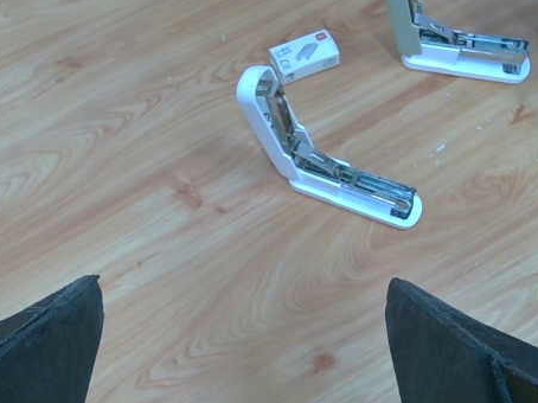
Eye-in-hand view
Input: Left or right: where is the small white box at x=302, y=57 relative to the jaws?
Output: Right
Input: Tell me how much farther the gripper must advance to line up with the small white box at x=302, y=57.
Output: 31.0 cm
